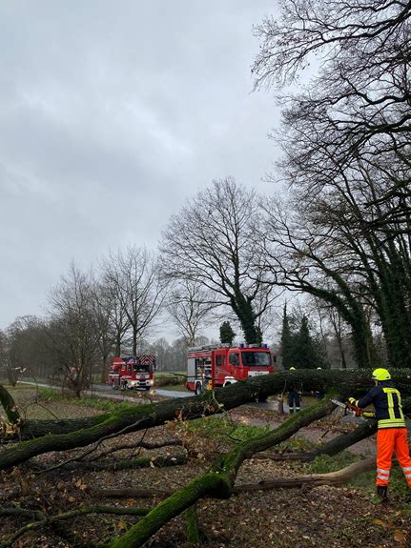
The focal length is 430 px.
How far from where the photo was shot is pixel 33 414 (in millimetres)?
14243

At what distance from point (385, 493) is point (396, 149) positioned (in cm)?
847

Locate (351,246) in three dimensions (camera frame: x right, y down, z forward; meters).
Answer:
(7.02, -1.32, 20.85)

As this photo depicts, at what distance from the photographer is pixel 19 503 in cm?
459

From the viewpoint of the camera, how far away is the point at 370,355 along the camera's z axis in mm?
23986

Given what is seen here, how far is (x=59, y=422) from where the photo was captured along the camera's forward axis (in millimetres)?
6013

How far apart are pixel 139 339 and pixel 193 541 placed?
36.2 metres

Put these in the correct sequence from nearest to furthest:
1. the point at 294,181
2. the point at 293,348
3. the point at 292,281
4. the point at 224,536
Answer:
1. the point at 224,536
2. the point at 294,181
3. the point at 292,281
4. the point at 293,348

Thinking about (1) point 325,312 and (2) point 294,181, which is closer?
(2) point 294,181

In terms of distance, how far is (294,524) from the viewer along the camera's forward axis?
5.00 meters

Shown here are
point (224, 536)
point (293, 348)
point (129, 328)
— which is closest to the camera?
point (224, 536)

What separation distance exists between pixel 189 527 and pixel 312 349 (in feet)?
81.4

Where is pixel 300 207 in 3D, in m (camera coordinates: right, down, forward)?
(4.06, -2.84, 18.46)

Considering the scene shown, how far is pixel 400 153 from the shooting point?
1222 centimetres

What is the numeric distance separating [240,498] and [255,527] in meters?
0.83

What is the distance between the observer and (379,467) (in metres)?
5.35

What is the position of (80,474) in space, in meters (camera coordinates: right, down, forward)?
(-1.84, 2.95, 6.30)

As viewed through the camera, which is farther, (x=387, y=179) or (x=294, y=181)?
(x=387, y=179)

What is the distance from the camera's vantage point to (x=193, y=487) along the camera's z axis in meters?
4.17

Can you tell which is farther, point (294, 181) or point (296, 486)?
point (294, 181)

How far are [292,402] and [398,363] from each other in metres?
8.01

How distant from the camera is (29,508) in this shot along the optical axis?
4.77 metres

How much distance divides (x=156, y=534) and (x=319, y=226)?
43.9 feet
